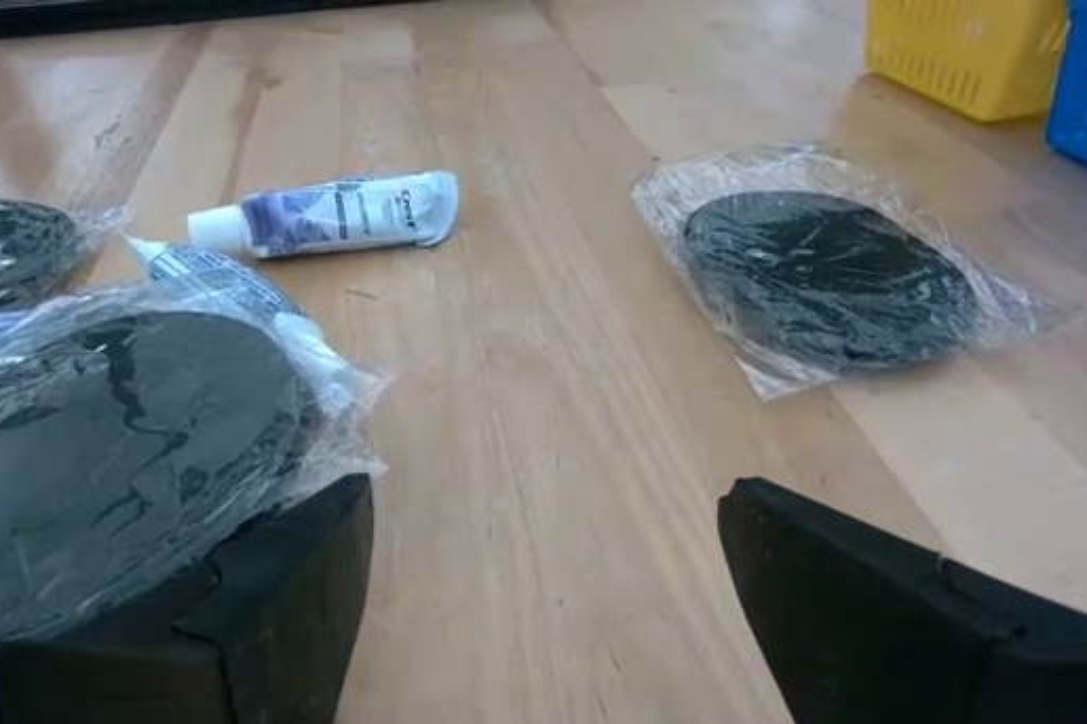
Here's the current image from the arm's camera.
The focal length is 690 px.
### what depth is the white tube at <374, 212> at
25.3 centimetres

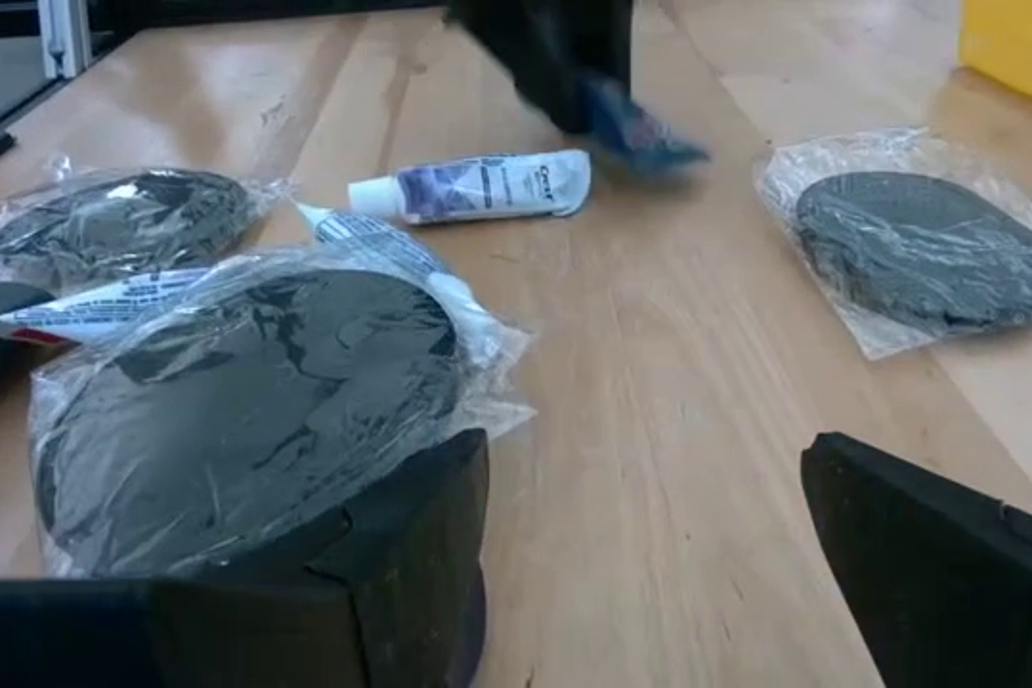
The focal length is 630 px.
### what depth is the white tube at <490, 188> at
25.2 centimetres

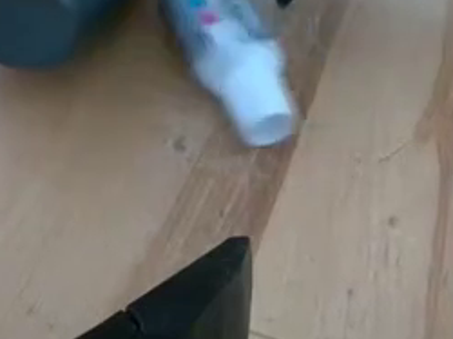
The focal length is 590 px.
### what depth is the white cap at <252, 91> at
15.8 centimetres

